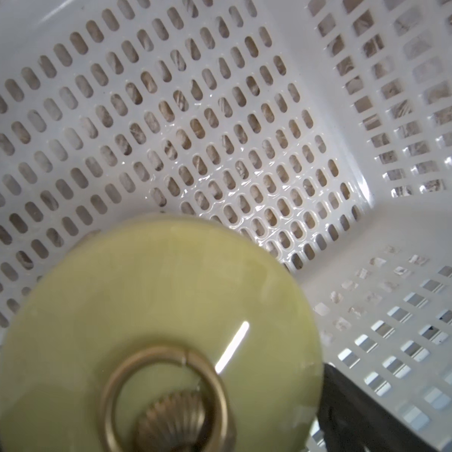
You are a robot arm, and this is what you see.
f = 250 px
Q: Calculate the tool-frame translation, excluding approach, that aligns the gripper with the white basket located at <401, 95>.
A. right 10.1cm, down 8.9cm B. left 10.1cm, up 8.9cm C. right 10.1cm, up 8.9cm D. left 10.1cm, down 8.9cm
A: C
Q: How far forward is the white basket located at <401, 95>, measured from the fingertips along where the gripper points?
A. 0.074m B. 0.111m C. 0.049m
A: A
